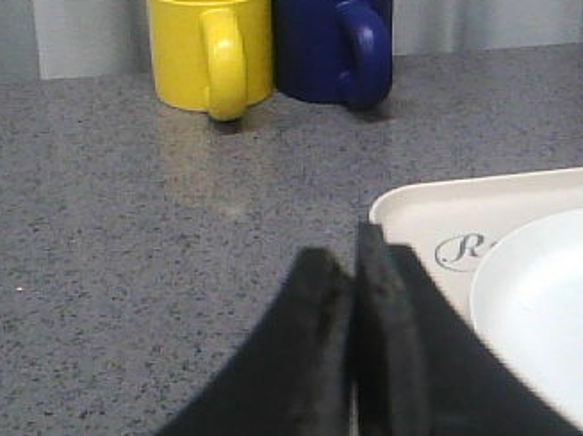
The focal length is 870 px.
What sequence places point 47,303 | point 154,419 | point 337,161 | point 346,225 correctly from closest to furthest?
point 154,419 → point 47,303 → point 346,225 → point 337,161

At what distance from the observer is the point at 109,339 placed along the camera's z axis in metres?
0.404

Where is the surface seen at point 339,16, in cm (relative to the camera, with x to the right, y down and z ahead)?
(3.2, -13.5, 57.7)

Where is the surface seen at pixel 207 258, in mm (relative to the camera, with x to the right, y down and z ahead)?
(-42, 20, 456)

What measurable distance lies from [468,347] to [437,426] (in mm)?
16

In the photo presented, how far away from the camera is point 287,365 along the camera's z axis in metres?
0.089

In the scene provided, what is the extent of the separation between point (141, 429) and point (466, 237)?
0.197 m

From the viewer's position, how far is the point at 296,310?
0.337 ft

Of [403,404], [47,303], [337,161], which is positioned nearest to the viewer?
[403,404]

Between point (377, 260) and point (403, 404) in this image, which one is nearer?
point (403, 404)

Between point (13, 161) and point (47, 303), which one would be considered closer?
point (47, 303)

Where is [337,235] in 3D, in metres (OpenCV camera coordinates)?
(0.025, 0.009, 0.470)

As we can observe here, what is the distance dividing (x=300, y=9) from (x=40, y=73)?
0.229 m

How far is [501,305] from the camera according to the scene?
40.2cm

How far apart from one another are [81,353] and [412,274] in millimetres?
310

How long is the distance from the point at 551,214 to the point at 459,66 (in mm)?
233

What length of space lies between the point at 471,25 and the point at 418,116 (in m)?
0.157

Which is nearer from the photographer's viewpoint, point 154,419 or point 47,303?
point 154,419

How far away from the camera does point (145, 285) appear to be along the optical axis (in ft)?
1.437

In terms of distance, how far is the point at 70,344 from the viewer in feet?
1.319

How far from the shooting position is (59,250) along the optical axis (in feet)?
1.544

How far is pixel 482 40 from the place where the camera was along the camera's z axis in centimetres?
71.7

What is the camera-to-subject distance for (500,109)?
60.4cm
